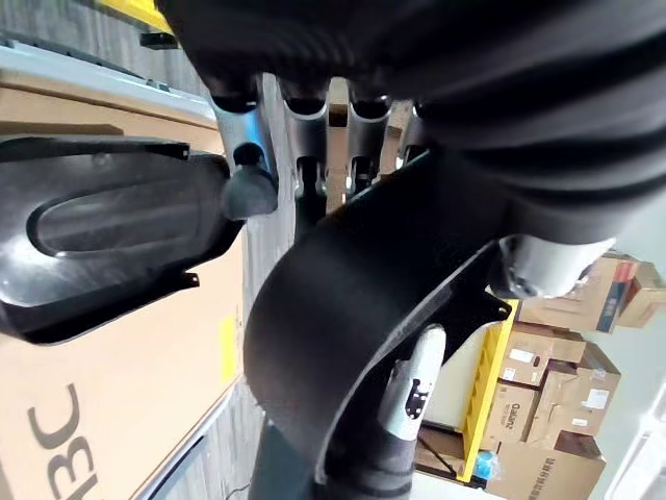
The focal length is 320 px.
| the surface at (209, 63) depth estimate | 3 in |
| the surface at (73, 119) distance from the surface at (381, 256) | 12 in |
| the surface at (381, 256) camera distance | 4 in |
